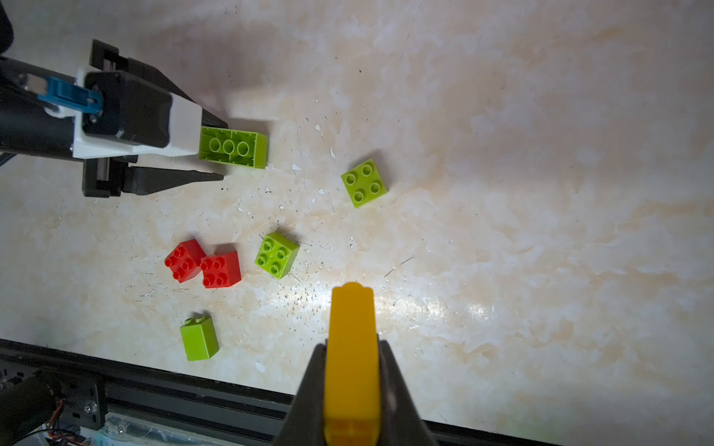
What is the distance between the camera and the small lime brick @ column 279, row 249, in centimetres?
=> 24.4 centimetres
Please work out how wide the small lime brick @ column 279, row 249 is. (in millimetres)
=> 34 millimetres
